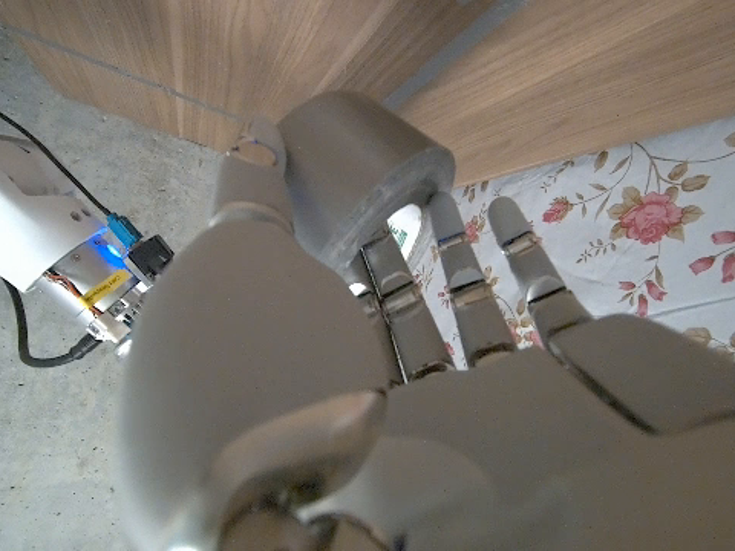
more remote of point 515,25 and point 81,167	point 81,167
camera-nearest of point 141,265 and point 695,247	point 141,265
camera-to-point 617,51 distance (mm)	308
